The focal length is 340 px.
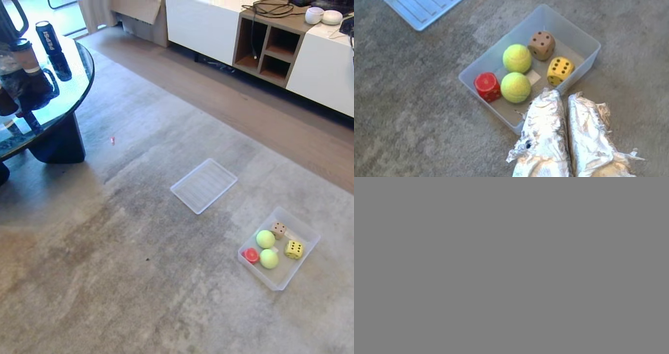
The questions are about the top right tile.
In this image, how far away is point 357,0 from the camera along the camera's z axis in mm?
985

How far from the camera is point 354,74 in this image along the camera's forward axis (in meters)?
0.86

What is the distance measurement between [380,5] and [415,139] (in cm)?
42.2

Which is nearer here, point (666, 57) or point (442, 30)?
point (666, 57)

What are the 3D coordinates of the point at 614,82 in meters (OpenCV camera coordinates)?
(0.238, -0.014, 0.769)

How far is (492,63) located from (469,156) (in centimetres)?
22.2

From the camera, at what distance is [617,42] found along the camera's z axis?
32.28 inches

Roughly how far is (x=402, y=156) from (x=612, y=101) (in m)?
0.48

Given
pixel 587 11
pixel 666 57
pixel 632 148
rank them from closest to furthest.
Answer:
pixel 632 148
pixel 666 57
pixel 587 11

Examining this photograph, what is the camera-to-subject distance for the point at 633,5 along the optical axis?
870mm

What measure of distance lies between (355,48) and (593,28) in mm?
608

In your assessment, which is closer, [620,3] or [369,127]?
[369,127]

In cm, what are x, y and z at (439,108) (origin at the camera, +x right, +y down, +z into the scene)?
(-16.7, 4.8, 79.1)

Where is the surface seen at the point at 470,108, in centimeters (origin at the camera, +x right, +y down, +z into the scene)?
(-9.3, 4.9, 78.0)

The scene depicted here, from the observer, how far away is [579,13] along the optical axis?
0.88m

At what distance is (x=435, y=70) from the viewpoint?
33.14 inches

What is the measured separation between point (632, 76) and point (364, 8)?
72.9 centimetres

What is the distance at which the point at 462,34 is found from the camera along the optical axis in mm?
886

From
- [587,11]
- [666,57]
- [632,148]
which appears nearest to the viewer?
[632,148]

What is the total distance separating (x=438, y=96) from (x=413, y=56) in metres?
0.14

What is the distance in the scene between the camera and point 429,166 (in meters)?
0.73

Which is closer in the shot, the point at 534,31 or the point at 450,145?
the point at 450,145

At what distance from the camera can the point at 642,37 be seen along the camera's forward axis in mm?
820
